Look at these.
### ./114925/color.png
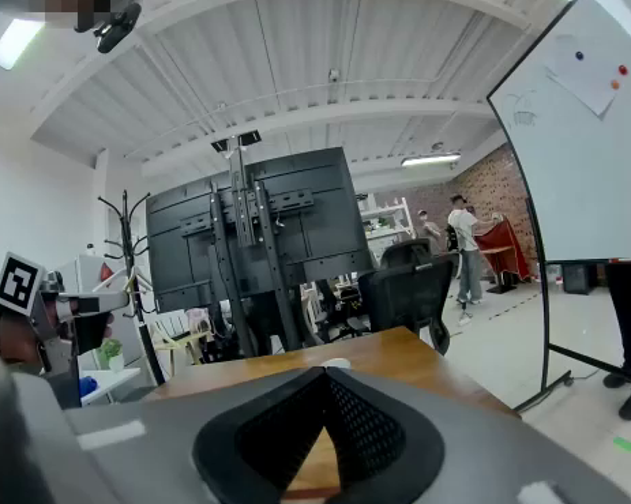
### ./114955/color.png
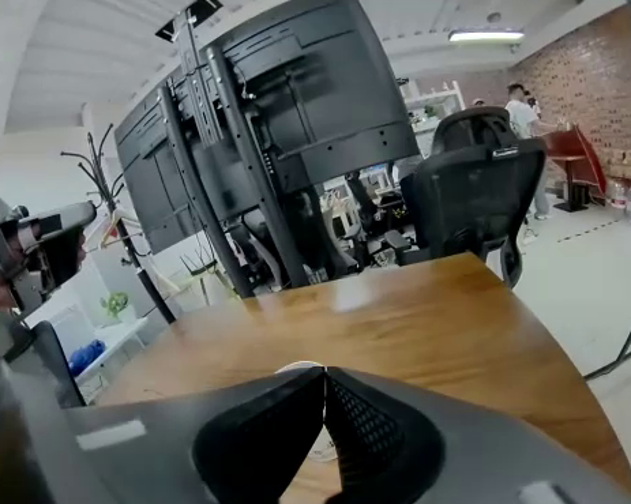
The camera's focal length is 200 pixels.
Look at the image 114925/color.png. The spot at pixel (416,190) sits 3582 mm from the camera.
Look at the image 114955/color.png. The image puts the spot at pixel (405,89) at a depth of 2389 mm.
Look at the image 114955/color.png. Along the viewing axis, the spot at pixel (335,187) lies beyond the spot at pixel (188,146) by 2182 mm.
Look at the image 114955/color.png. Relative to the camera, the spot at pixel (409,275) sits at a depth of 411 mm.
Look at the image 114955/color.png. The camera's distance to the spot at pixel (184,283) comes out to 1791 mm.
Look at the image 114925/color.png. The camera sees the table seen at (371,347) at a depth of 622 mm.
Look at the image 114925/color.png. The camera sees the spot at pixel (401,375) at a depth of 415 mm.
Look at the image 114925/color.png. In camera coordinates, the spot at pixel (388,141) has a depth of 3109 mm.
